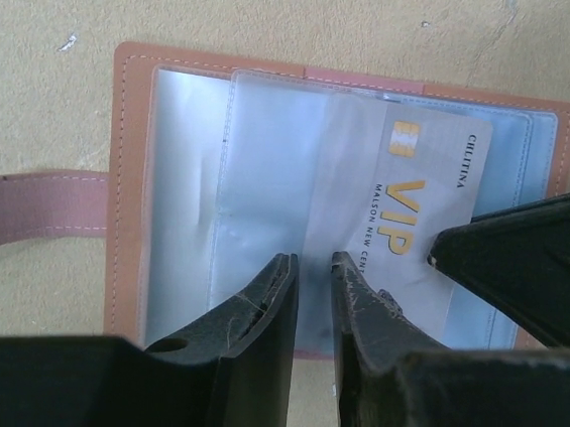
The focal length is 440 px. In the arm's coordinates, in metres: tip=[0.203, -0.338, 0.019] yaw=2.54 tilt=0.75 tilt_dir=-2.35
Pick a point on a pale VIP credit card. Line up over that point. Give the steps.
Pale VIP credit card: pixel (435, 142)
Going straight down, the gripper lands at: (312, 260)
Offset right in the image ≈ 0.044 m
Offset up in the image ≈ 0.041 m
Image right, in the arm's axes = (cos(yaw), sin(yaw)) = (cos(2.54), sin(2.54)) = (-0.824, 0.566)
Image up, in the arm's axes = (-sin(yaw), cos(yaw)) = (-0.566, -0.824)
Move = offset right × image right + offset up × image up = 0.044 × (-0.824, 0.566) + 0.041 × (-0.566, -0.824) = (-0.059, -0.009) m
Goal = tip + move = (0.203, -0.338) + (-0.059, -0.009) = (0.144, -0.347) m
Length of the move = √((-0.059)² + (-0.009)²) = 0.060 m
Lined up before the move (within 0.02 m)? 0.060 ≥ 0.02, so no
